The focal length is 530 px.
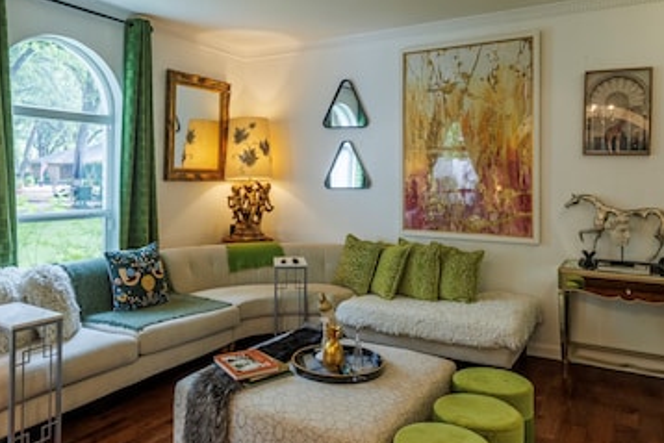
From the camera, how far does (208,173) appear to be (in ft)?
16.3

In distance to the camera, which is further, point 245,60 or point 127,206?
point 245,60

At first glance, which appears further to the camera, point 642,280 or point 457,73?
point 457,73

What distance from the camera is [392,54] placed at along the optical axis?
471cm

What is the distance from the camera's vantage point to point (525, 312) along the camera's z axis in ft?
12.7

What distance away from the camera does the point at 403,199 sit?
4749 mm

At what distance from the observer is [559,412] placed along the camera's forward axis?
11.2 feet

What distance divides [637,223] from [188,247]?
135 inches

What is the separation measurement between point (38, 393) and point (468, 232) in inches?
128

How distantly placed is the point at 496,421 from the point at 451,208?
95.2 inches

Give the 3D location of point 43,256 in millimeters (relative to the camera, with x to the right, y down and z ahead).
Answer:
(-2110, 251, 3775)

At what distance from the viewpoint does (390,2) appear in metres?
3.88

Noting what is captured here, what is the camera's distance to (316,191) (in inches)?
205

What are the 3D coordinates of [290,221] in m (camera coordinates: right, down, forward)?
(-0.44, -0.02, 5.38)

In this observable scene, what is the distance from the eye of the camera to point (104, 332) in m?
3.21

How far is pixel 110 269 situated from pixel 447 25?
327cm

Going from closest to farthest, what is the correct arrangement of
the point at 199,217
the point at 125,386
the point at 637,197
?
the point at 125,386, the point at 637,197, the point at 199,217

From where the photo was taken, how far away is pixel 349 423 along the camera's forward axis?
7.27 feet

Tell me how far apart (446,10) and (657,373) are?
299 centimetres

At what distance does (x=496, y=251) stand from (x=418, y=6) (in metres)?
2.01

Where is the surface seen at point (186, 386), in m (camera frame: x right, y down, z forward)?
(-0.70, 0.78, 2.59)

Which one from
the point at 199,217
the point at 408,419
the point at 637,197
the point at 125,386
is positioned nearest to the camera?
the point at 408,419

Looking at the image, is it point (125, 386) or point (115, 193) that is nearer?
point (125, 386)
